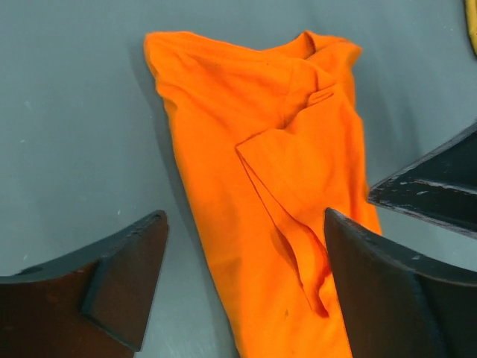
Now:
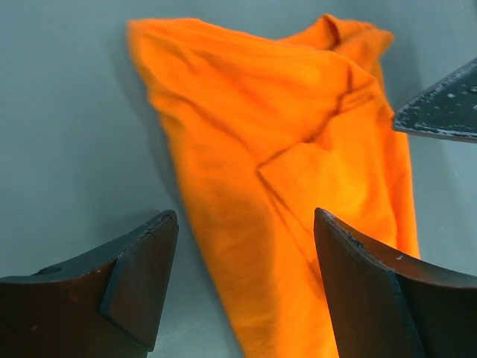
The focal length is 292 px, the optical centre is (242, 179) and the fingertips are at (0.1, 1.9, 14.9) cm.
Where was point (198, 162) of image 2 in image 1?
[189, 137]
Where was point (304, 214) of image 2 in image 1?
[272, 185]
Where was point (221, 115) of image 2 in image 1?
[208, 103]
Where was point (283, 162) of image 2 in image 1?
[257, 142]
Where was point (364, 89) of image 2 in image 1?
[328, 88]
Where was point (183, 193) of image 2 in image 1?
[178, 160]
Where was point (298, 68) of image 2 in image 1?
[271, 71]
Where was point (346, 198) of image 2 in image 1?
[308, 174]
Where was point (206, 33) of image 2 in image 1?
[198, 42]
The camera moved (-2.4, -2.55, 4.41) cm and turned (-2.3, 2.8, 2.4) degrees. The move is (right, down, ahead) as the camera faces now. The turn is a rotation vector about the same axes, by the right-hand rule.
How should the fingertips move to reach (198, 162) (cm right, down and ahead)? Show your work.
Match in image 1: (189, 137)
Lens distortion: small
Corrected for the turn = (189, 137) rotated by (2.3, -2.8, -2.4) degrees = (172, 127)
Disparity in y = 127 - 162 = -35 px
Pixels from centre = 127 - 179 = -52 px
Depth = (focal length * move down - pixels from centre * move ahead) / disparity = (292 * (-2.55) - (-52) * 4.41) / (-35) = (-744.6 - (-229.32)) / (-35) = -515.28 / (-35) = 14.7 cm
Right of the camera = (x - centre x) * depth / focal length = (198 - 242) * 14.7 / 292 = -2.2 cm
Down from the camera = (y - centre y) * depth / focal length = (162 - 179) * 14.7 / 292 = -0.9 cm
Offset = (right, down, depth) - fingertips = (-2.2, -0.9, 14.7) - (0.1, 1.9, 14.9) = (-2.3, -2.8, -0.2) cm
If I closed now, would that point be between the fingertips? no
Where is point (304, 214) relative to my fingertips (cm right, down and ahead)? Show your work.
Match in image 1: (272, 185)
Lens distortion: small
Corrected for the turn = (272, 185) rotated by (2.3, -2.8, -2.4) degrees = (258, 172)
Disparity in x = 258 - 304 = -46 px
Pixels from centre = 258 - 242 = 16 px
Depth = (focal length * move right - pixels from centre * move ahead) / disparity = (292 * (-2.4) - 16 * 4.41) / (-46) = (-700.8 - 70.56) / (-46) = -771.36 / (-46) = 16.8 cm
Right of the camera = (x - centre x) * depth / focal length = (304 - 242) * 16.8 / 292 = 3.6 cm
Down from the camera = (y - centre y) * depth / focal length = (214 - 179) * 16.8 / 292 = 2.0 cm
Offset = (right, down, depth) - fingertips = (3.6, 2.0, 16.8) - (0.1, 1.9, 14.9) = (3.5, 0.1, 1.9) cm
If I closed now, would that point be between the fingertips? maybe
